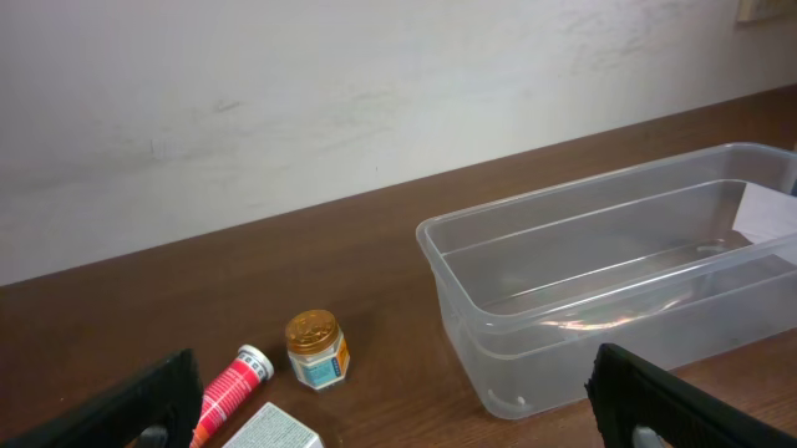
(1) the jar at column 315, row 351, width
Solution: 4.3 cm.
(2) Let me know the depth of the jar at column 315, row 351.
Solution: 29.3 cm.
